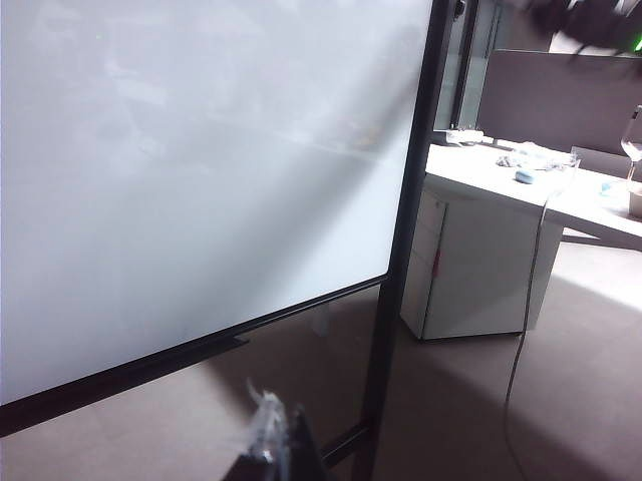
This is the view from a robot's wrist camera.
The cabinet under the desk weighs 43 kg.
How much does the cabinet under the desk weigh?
The cabinet under the desk weighs 43 kg.
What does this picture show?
A large whiteboard on a black frame stands on the left, with a white desk, a cabinet under it and a hanging cable on the right.
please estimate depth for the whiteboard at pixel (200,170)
0.47 m
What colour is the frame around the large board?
Black
